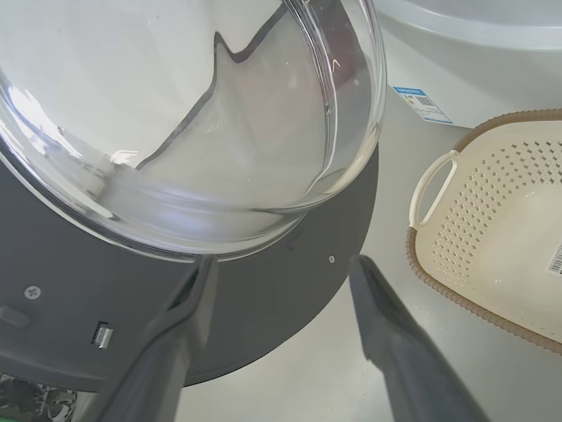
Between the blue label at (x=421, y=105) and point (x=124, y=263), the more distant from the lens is the blue label at (x=421, y=105).
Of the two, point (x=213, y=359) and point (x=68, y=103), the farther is point (x=213, y=359).
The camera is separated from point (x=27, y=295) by 17.3cm.
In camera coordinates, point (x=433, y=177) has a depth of 41.8cm.
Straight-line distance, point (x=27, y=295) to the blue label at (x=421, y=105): 54.9cm.
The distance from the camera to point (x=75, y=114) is 17.6cm.
